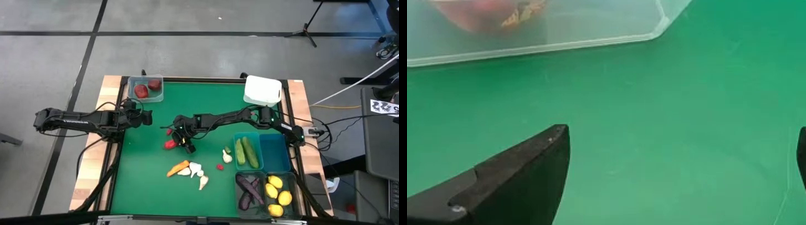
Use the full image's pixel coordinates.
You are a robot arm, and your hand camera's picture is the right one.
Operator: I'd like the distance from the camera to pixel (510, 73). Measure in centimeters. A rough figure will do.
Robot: About 20 cm from the camera.
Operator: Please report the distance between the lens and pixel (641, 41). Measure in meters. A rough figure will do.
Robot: Roughly 0.24 m from the viewpoint.
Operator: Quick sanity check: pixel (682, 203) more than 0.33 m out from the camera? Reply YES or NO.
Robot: NO
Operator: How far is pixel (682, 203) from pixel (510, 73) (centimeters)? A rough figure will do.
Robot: Estimated: 12 cm.
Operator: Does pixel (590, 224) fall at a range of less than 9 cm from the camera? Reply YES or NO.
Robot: NO
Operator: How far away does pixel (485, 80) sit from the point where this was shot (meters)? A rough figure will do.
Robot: The camera is 0.20 m from pixel (485, 80).
